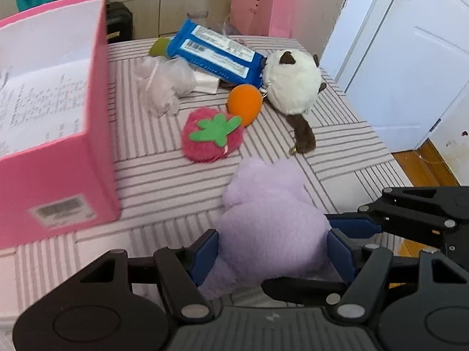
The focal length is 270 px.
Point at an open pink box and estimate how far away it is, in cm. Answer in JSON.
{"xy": [54, 174], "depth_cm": 12.1}
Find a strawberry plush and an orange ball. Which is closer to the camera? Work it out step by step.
Strawberry plush: at (211, 135), depth ≈ 24.3 cm
Orange ball: at (245, 103), depth ≈ 28.8 cm
Compare the depths: 24.3 < 28.8
Closer: strawberry plush
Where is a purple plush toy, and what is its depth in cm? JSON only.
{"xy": [268, 223], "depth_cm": 14.5}
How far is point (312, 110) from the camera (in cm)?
36.0
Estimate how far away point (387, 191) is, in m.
0.185
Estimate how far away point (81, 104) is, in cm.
25.7
